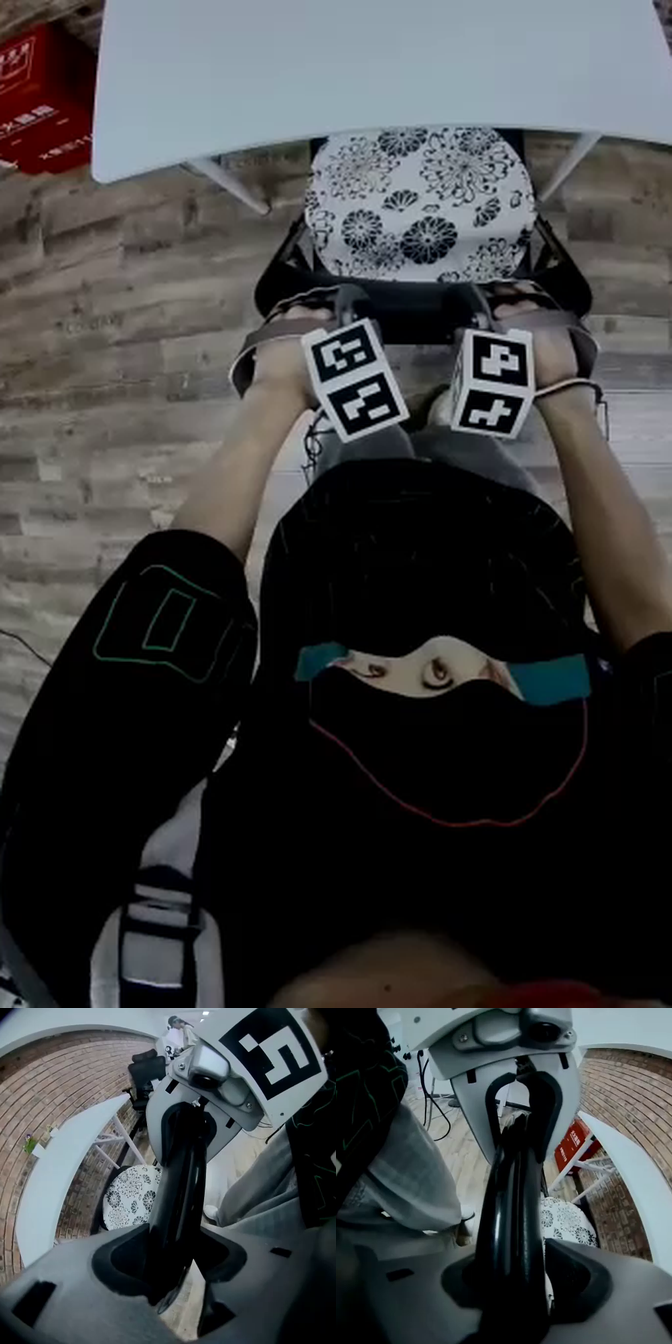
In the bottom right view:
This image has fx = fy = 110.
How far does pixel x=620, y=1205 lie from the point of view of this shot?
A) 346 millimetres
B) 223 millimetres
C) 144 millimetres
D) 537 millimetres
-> D)
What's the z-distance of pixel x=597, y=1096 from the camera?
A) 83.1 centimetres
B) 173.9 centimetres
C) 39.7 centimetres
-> A)
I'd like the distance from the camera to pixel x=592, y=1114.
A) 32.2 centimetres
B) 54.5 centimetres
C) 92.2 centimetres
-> C)
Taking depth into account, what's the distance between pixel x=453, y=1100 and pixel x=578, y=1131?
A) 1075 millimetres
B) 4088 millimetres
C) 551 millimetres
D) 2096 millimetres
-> D)
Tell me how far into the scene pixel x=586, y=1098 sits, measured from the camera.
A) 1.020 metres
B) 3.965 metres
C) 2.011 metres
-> A)
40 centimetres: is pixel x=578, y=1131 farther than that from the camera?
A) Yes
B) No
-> A)
